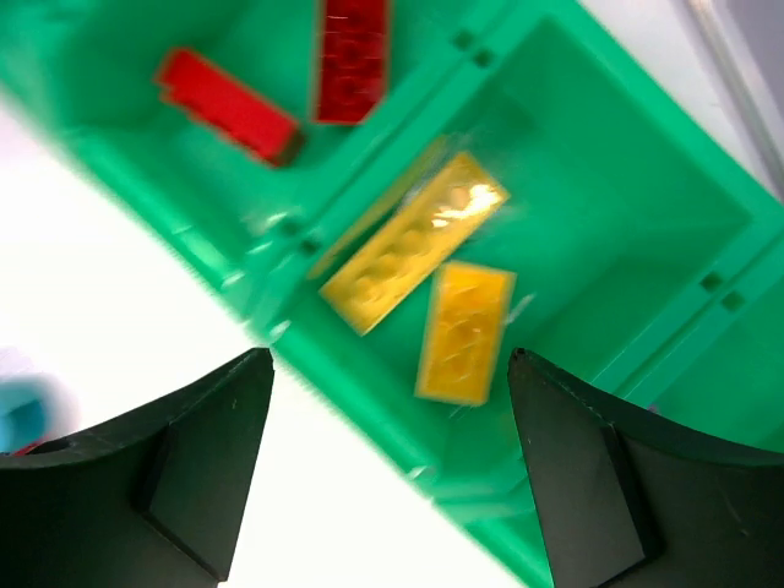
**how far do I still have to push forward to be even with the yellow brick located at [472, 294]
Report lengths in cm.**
6.2 centimetres.

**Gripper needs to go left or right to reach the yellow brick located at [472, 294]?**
Right.

